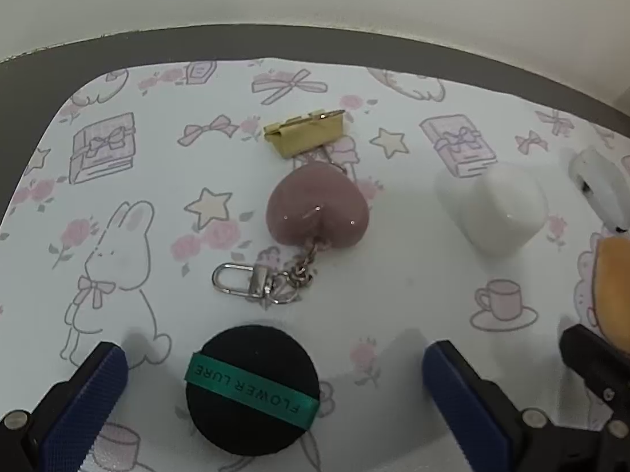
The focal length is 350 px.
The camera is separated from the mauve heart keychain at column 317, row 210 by 11 cm.
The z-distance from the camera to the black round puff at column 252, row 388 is 9 cm.
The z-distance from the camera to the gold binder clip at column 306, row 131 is 14 cm.
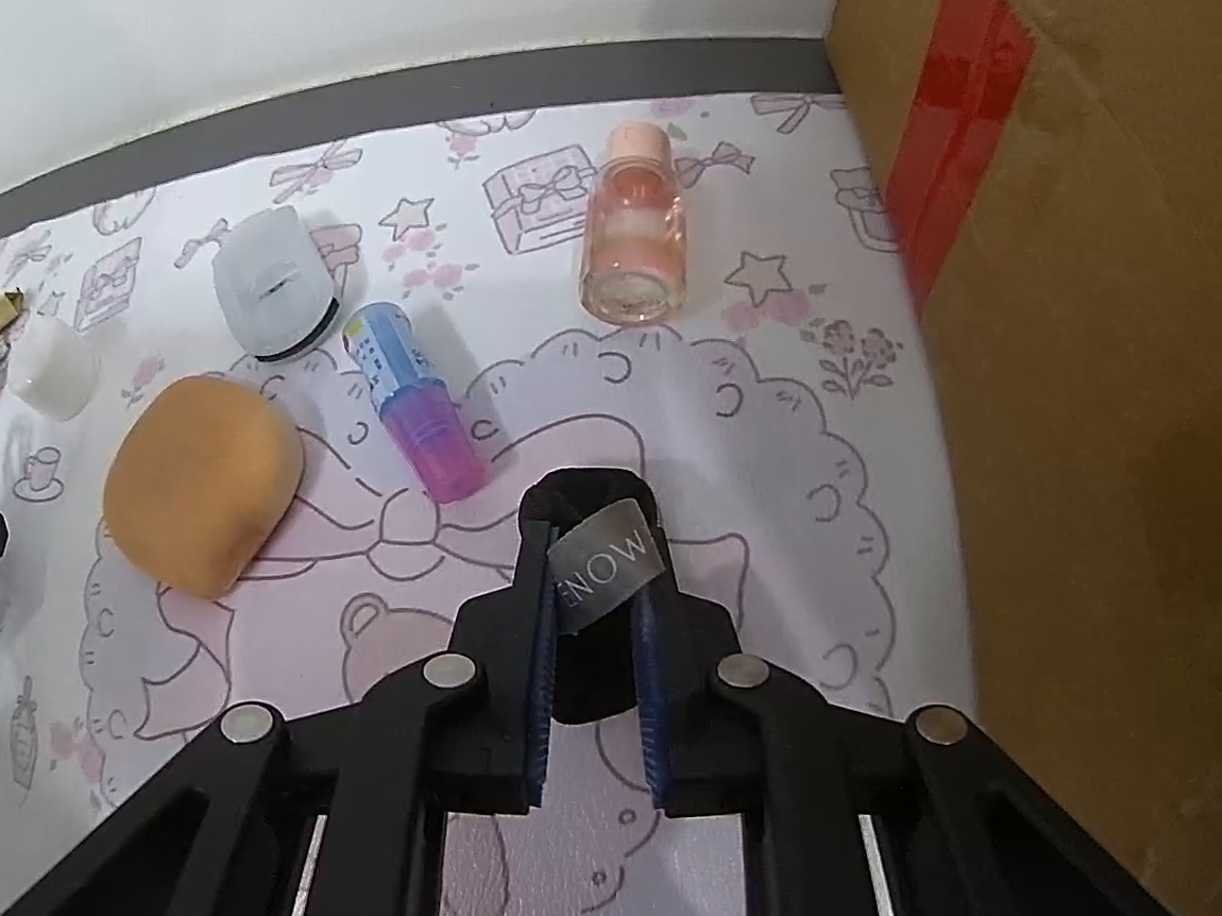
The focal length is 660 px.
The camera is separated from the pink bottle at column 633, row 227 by 17 cm.
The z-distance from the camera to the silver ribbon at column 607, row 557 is 10 cm.
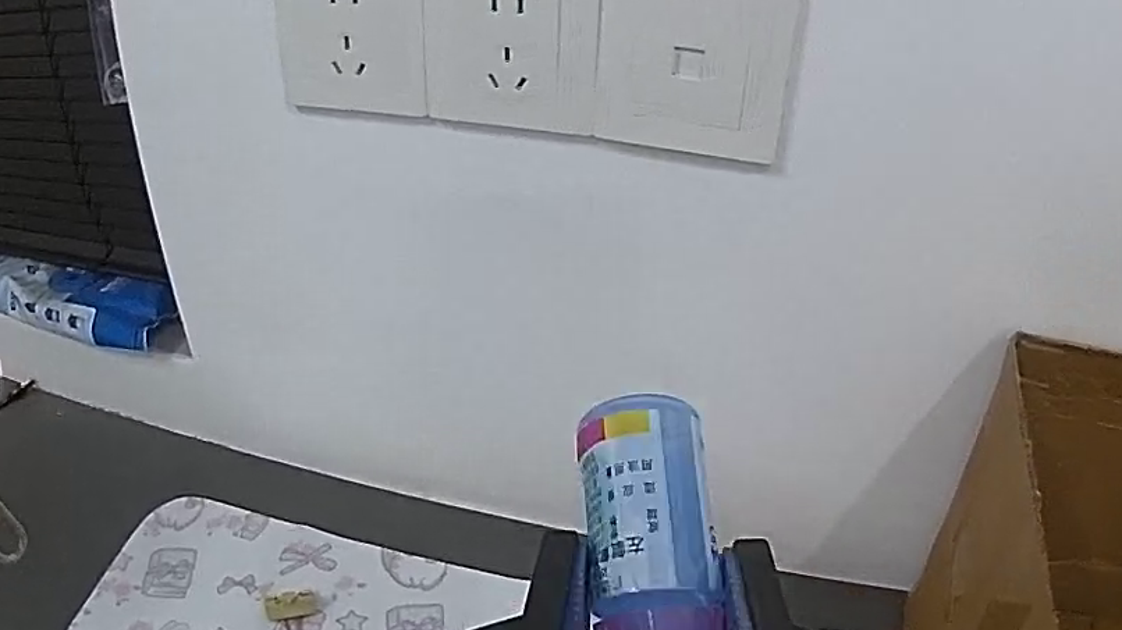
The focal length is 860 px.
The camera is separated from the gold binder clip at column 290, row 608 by 50 cm.
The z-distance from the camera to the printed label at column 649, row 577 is 12 cm.
